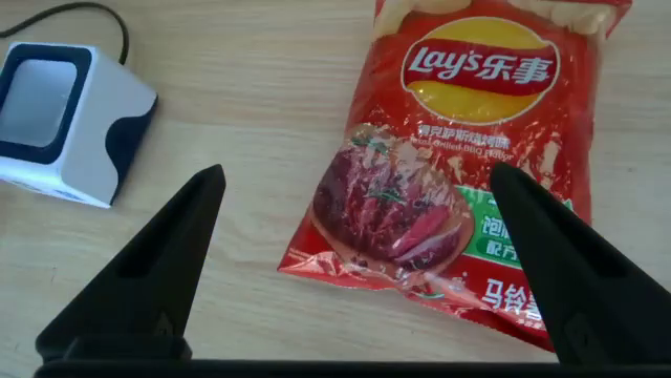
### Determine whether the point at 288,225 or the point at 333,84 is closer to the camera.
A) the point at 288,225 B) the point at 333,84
A)

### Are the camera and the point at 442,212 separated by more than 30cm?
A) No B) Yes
A)

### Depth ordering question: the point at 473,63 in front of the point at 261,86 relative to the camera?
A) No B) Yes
B)

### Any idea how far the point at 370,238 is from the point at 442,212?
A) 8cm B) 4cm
B)

